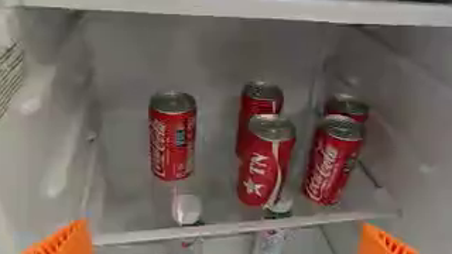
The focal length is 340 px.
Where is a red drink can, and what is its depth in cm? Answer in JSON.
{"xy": [339, 105], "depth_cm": 43.5}
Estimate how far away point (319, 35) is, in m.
0.550
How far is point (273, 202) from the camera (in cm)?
41.5
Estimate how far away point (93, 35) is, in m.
0.476
